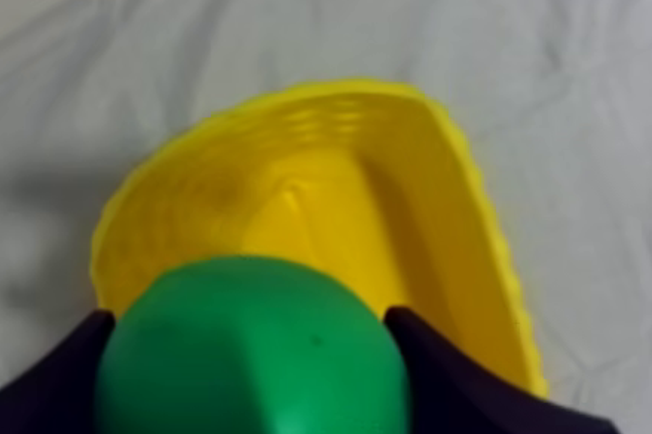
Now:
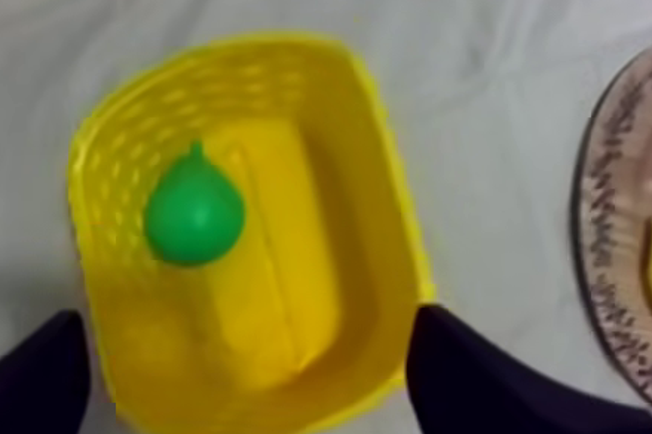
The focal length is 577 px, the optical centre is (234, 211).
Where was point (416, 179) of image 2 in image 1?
[497, 206]
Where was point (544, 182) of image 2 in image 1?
[636, 197]
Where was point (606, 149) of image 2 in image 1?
out of view
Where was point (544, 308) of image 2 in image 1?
[635, 338]
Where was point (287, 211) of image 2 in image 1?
[353, 258]
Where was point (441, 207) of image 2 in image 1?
[527, 237]
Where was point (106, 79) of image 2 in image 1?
[117, 110]
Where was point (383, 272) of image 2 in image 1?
[473, 338]
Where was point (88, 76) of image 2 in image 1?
[95, 107]
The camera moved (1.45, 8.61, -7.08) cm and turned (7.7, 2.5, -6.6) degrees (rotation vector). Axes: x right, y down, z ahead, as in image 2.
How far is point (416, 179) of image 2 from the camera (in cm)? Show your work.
In image 1: (497, 206)
Lens distortion: too large to triangulate
Depth ≈ 41.6 cm
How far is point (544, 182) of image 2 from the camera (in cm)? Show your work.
In image 1: (636, 197)
Lens distortion: too large to triangulate
Depth ≈ 39.3 cm
